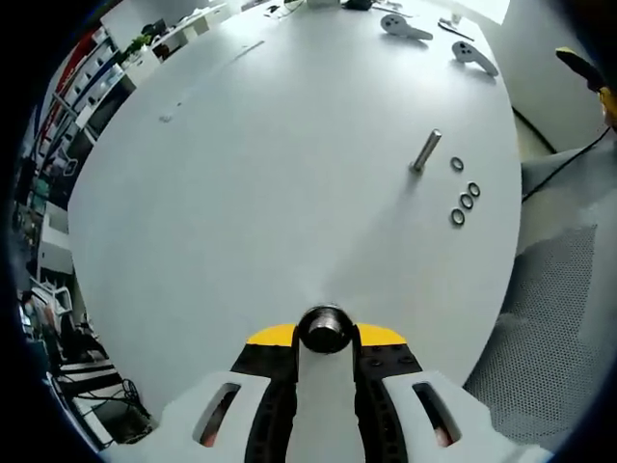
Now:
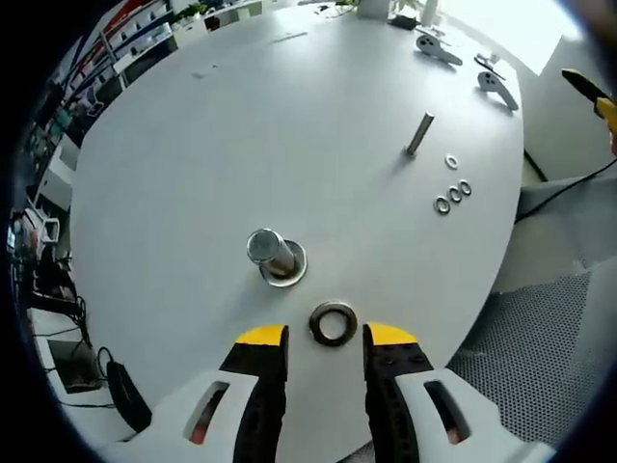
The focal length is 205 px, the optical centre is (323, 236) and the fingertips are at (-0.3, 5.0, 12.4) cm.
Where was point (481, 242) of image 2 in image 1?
[496, 241]
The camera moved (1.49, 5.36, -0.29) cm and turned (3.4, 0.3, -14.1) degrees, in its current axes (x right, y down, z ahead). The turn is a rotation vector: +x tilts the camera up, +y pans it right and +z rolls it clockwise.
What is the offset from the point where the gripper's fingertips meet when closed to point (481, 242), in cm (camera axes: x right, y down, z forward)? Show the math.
In image 1: (496, 241)
Lens distortion: too large to triangulate
Depth by eye ≈ 16.8 cm
Right of the camera ≈ 16.6 cm
Down from the camera ≈ 0.7 cm
Offset = (right, down, depth) - fingertips = (16.6, 0.7, 16.8) - (-0.3, 5.0, 12.4) = (16.9, -4.3, 4.4) cm
Between the fingers? no
